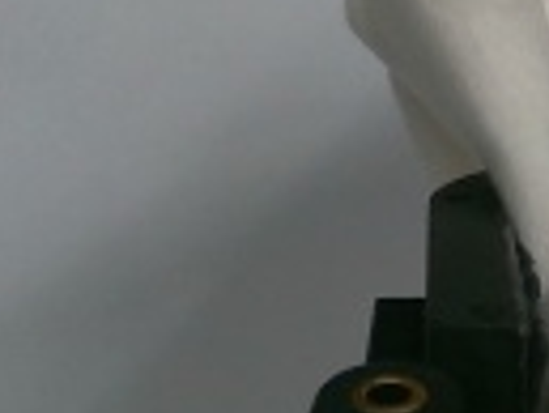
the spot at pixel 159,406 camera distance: 0.196 metres.
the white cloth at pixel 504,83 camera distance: 0.093 metres.
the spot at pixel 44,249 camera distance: 0.216 metres.
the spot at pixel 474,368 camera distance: 0.074 metres.
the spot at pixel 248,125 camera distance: 0.235 metres.
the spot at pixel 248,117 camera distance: 0.237 metres.
